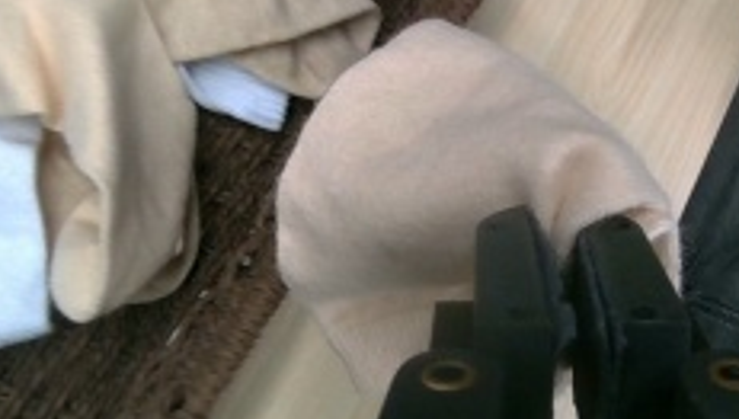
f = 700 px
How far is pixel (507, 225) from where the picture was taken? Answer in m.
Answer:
The depth is 0.11m.
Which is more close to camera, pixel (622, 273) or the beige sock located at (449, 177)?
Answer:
Pixel (622, 273) is closest.
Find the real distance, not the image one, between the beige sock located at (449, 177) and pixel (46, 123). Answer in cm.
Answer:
Somewhere around 17cm.
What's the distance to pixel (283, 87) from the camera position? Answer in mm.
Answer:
The camera is 293mm from pixel (283, 87).
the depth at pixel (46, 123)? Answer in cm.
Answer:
The depth is 25cm.
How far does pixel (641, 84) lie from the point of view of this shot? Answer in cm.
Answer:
36cm from the camera.
